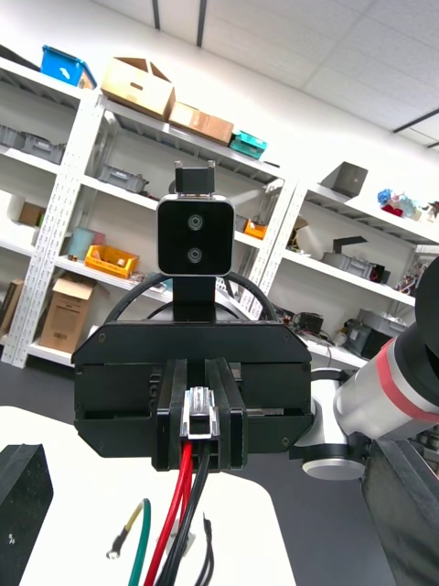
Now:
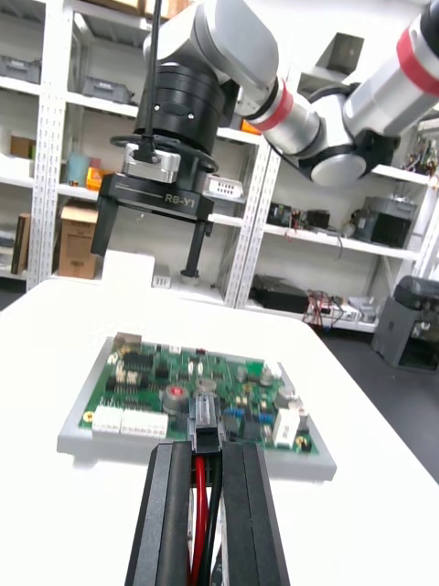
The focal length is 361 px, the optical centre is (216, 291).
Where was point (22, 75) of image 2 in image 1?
[45, 155]
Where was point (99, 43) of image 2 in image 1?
[125, 133]
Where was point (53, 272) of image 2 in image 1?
[34, 340]
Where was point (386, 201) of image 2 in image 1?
[379, 319]
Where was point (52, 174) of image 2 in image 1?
[53, 247]
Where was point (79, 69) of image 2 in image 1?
[101, 153]
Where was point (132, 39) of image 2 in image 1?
[155, 136]
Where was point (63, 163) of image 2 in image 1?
[67, 236]
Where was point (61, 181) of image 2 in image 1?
[61, 254]
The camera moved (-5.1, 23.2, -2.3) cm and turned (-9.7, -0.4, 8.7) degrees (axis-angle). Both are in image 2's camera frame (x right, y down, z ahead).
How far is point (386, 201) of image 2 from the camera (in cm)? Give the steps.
Same point in image 1: (379, 319)
Lens distortion: small
With the camera's turn undone = (379, 319) rotated by (9.7, 0.4, -8.7) degrees = (381, 232)
Disparity in y = 232 - 201 = 31 px
Pixels from centre = 232 - 291 = -59 px
Depth = (focal length × move down - pixels from centre × move ahead) / disparity = (361 × 23.2 - (-59) × (-2.3)) / 31 = (8375.2 - 135.7) / 31 = 8239.5 / 31 = 265.8 cm
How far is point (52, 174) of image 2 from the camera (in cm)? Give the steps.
Same point in image 1: (53, 247)
Lens distortion: small
With the camera's turn undone = (53, 247) rotated by (9.7, 0.4, -8.7) degrees = (42, 210)
Disparity in y = 210 - 174 = 36 px
Pixels from centre = 210 - 291 = -81 px
Depth = (focal length × move down - pixels from centre × move ahead) / disparity = (361 × 23.2 - (-81) × (-2.3)) / 36 = (8375.2 - 186.3) / 36 = 8188.9 / 36 = 227.5 cm
